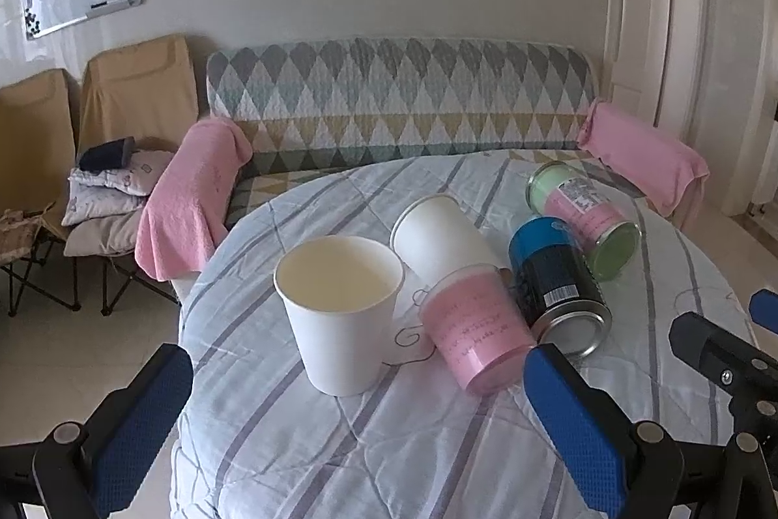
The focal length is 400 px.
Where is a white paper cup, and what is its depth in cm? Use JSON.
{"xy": [341, 314], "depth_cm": 19.8}
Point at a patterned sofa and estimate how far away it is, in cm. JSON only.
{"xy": [397, 107], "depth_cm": 137.6}
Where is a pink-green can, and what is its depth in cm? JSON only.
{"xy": [590, 216], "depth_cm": 32.2}
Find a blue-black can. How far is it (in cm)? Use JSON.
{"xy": [556, 288], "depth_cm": 24.7}
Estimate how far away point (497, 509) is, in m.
0.171
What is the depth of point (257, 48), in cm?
133.8
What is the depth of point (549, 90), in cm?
142.9
